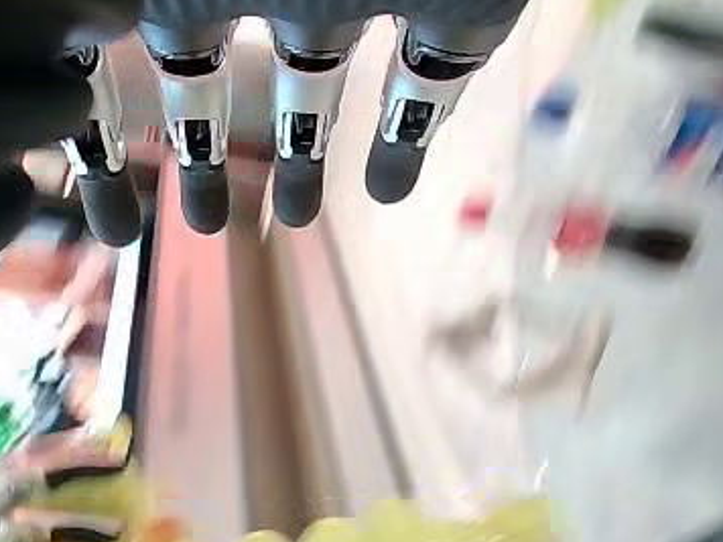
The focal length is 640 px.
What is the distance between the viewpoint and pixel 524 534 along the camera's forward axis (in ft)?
0.47

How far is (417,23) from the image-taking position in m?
0.10

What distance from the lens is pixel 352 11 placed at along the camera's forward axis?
91 mm

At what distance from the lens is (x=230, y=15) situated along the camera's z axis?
0.290 ft

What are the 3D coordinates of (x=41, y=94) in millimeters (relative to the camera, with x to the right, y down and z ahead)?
(-27, -15, 54)

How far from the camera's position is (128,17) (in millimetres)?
56

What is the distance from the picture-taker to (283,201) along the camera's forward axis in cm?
18.5

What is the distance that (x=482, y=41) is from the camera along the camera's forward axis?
10.5 cm

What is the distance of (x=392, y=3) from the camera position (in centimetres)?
10.0

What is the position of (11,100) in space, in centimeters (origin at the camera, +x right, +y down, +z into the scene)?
(-2.8, -1.4, 5.1)

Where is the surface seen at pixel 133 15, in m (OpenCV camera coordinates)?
(-0.020, -0.022, 0.057)

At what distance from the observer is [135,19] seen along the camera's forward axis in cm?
5.8
